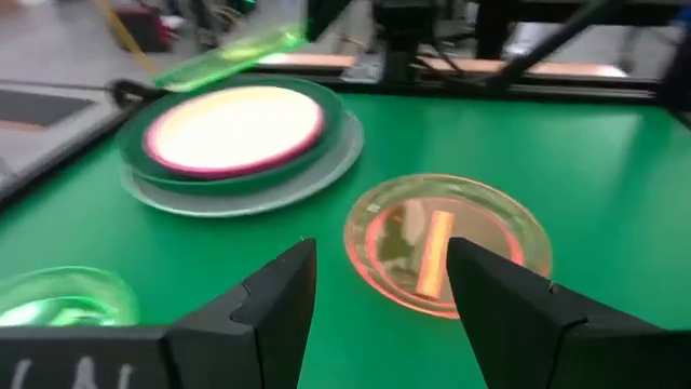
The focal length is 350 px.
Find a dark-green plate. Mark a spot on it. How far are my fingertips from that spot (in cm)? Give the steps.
Where the fingertips would meet: pixel (380, 259), depth ≈ 11.0 cm
Dark-green plate: pixel (168, 179), depth ≈ 33.1 cm
Ahead = object depth − fingertip depth = 33.1 − 11.0 = 22.1 cm
Right of the fingertips ≈ -18.1 cm
Down from the fingertips ≈ -3.7 cm
Straight-line distance = √(ahead² + right² + down²) = √(22.1² + (-18.1)² + (-3.7)²) = 28.8 cm
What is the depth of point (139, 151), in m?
0.363
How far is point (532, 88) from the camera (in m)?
0.490
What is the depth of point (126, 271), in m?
0.284
